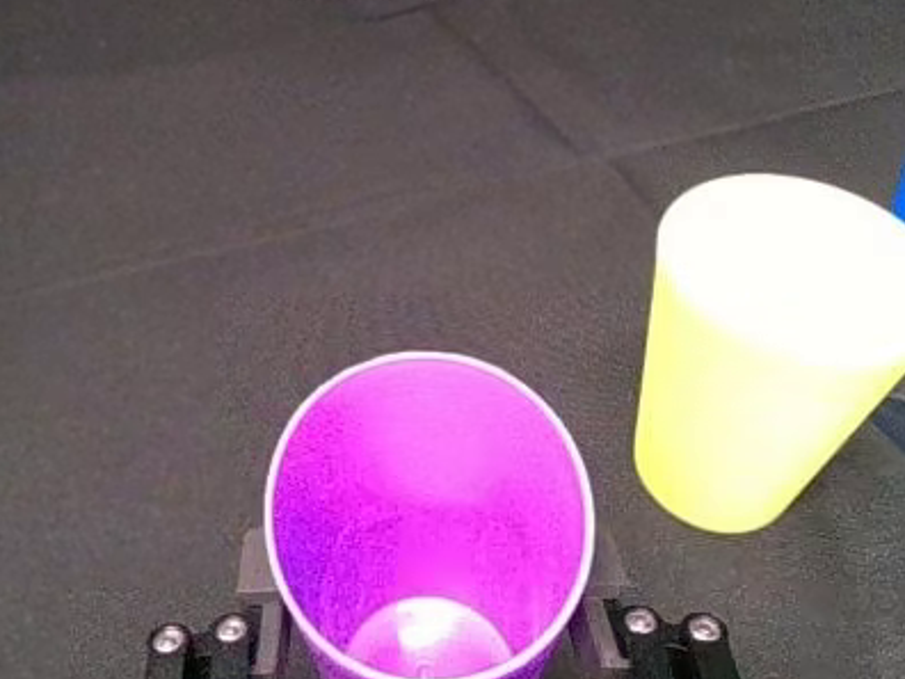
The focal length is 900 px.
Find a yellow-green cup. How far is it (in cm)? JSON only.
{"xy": [801, 300], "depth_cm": 20.7}
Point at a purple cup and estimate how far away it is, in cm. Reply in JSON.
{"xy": [430, 506], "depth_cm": 18.8}
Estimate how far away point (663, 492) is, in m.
0.25
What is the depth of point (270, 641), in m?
0.15
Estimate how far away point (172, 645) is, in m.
0.15
